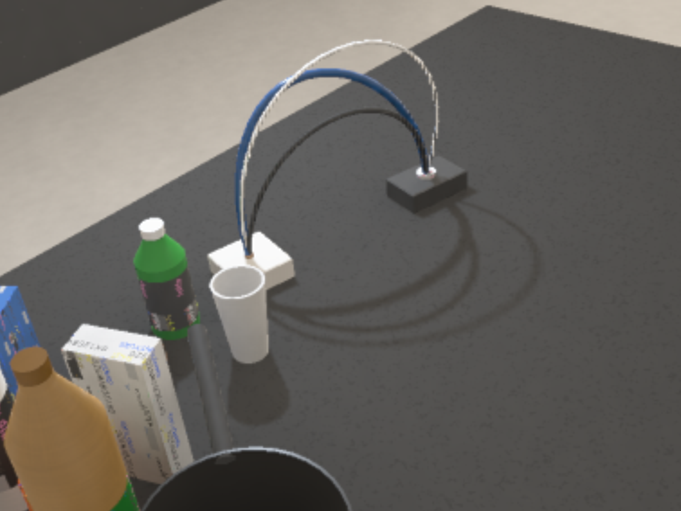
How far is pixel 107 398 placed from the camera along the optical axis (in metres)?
0.923

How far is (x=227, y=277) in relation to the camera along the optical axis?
111.7cm

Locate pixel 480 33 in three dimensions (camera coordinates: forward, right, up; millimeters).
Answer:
(1885, 280, 450)

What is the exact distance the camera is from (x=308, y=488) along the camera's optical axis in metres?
0.873

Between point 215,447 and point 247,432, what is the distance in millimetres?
169

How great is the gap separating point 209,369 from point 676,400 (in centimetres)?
51.7

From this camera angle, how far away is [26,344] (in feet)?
3.452

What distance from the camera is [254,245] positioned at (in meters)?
1.287

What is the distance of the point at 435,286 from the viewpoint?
1.231 m

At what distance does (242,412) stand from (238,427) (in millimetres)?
23

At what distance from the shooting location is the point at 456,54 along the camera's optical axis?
1814 millimetres

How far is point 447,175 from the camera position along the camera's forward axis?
1.392 meters

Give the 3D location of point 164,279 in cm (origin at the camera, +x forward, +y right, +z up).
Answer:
(112.8, -22.1, -3.1)

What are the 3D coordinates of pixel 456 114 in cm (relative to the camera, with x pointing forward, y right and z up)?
(161.7, 20.1, 24.6)

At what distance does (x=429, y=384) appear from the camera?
108.3 centimetres
